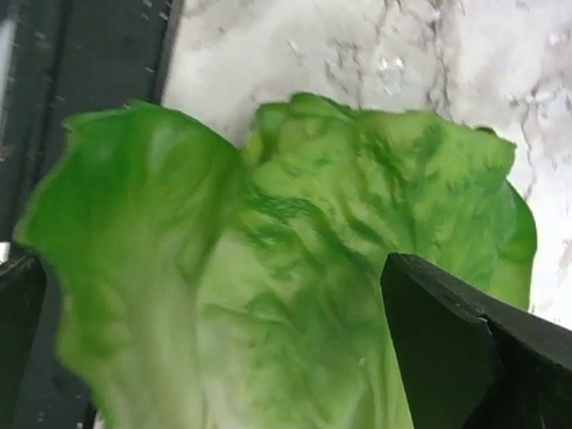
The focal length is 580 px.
Question: Do you know how far the fingertips are from the lettuce, in millimeters?
Answer: 18 mm

